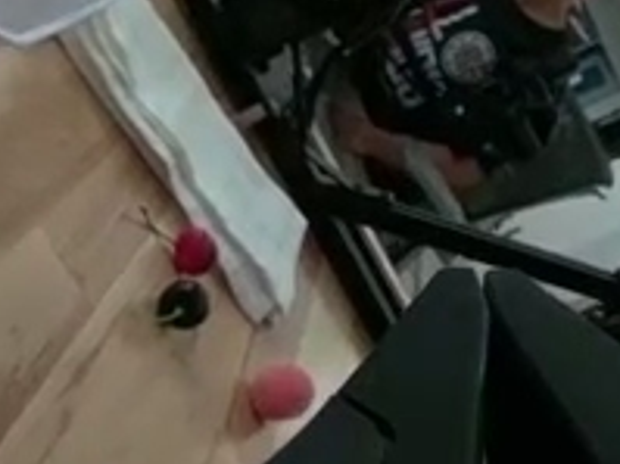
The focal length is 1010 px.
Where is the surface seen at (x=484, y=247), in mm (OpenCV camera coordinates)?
(136, 11, 777)

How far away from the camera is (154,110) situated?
21.43 inches

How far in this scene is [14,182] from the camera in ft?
1.351

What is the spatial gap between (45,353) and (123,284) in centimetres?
8.3

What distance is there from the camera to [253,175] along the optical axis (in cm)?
65.9

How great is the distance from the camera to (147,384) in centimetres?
44.6

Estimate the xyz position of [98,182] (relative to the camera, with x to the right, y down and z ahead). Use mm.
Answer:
(-97, -24, 482)

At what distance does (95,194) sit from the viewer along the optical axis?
0.474 metres

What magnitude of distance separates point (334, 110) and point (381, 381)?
74.6 cm

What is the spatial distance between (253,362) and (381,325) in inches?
10.20

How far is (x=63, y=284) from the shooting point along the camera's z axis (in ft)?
1.365

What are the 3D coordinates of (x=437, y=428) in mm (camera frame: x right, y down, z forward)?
(9, 13, 70)

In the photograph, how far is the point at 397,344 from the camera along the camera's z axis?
8.5 cm

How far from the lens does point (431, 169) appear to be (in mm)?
799

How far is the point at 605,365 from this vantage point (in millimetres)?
80

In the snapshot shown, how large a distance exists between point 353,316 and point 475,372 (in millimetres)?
712

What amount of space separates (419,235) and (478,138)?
0.087 m

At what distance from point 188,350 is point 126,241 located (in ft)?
0.201
